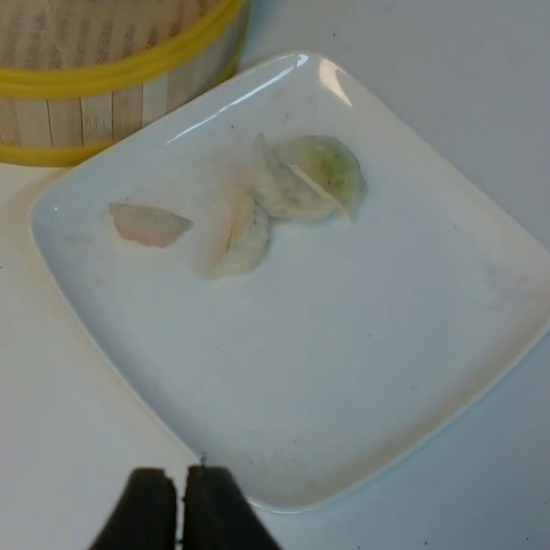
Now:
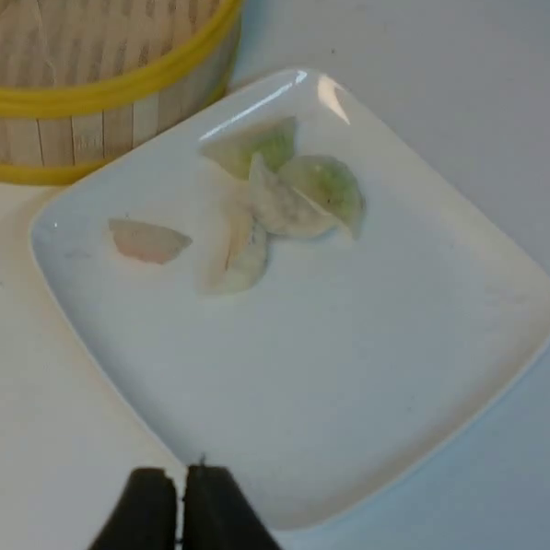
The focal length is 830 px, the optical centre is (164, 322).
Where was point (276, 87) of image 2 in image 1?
[278, 70]
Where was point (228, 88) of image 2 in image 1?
[236, 70]
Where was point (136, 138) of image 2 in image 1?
[145, 119]
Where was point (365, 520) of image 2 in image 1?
[367, 498]
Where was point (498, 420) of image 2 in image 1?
[500, 400]
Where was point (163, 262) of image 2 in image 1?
[164, 245]
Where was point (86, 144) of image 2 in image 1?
[95, 124]
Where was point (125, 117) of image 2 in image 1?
[135, 98]
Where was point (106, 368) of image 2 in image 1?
[110, 350]
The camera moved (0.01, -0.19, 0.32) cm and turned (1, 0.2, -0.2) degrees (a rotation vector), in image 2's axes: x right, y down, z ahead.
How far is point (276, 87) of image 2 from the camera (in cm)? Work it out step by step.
In image 1: (278, 70)
Lens distortion: small
Without the rotation = (278, 70) rotated by (-1, -0.2, 0.2) degrees = (275, 86)
Parallax in x = 275 - 276 = -1 px, too small to triangulate
Depth by eye ≈ 53.1 cm
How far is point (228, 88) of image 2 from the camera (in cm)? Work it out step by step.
In image 1: (236, 70)
Lens distortion: small
Without the rotation = (236, 70) rotated by (-1, -0.2, 0.2) degrees = (234, 86)
Parallax in x = 234 - 228 = 6 px, too small to triangulate
Depth by eye ≈ 55.7 cm
